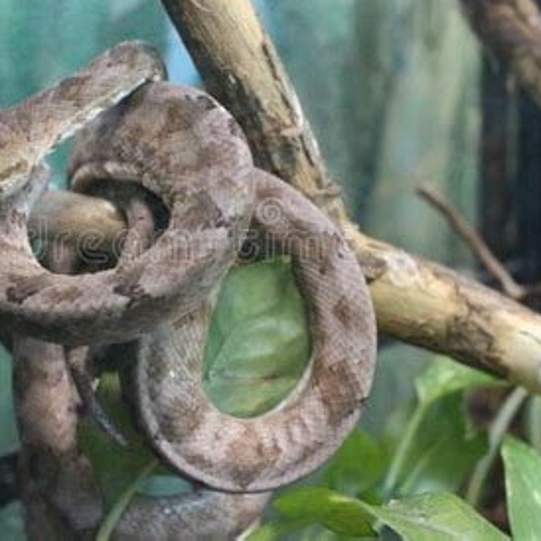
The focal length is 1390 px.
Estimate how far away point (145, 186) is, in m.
0.377
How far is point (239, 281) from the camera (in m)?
0.379
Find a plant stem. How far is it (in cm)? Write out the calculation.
Position in the image: (494, 443)
Edge pixels: (468, 502), (520, 387)
Apparent span = √((520 - 468)² + (502 - 387)²) = 126 px
Physical span ≈ 4.5 cm
Depth = focal length · physical span / apparent span = 1390 · 4.5 / 126 = 49.6 cm
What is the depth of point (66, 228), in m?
0.383
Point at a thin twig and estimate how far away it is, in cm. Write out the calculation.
Position in the image: (472, 239)
Edge pixels: (423, 184), (520, 297)
Apparent span = √((520 - 423)² + (297 - 184)²) = 149 px
Physical span ≈ 6.0 cm
Depth = focal length · physical span / apparent span = 1390 · 6.0 / 149 = 56.0 cm
